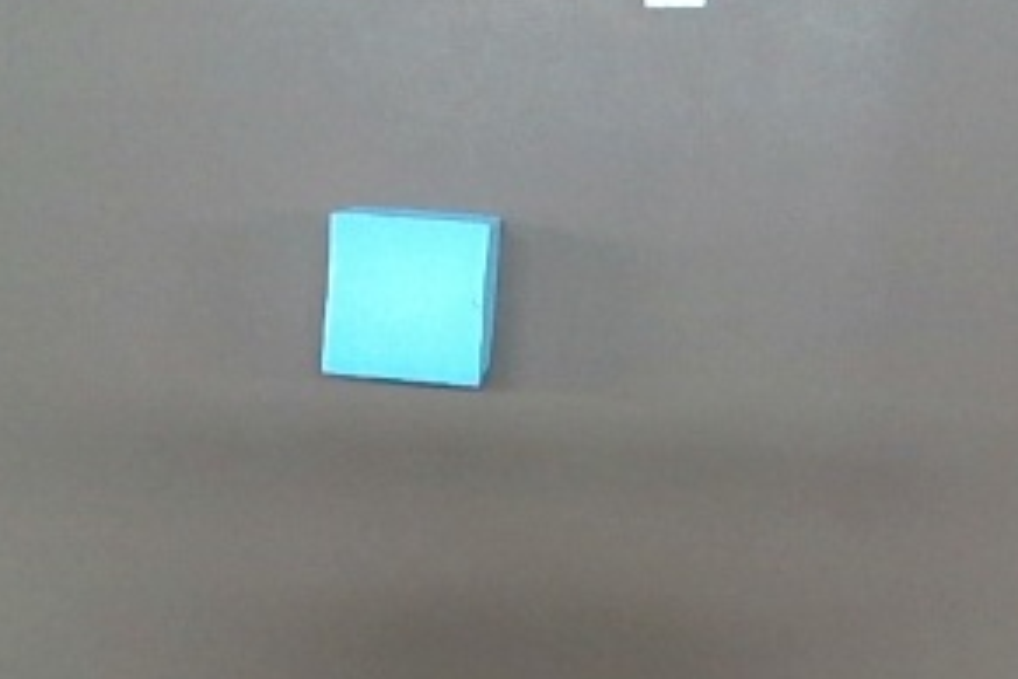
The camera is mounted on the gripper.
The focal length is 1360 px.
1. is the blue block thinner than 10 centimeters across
yes
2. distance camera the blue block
51.2 centimeters
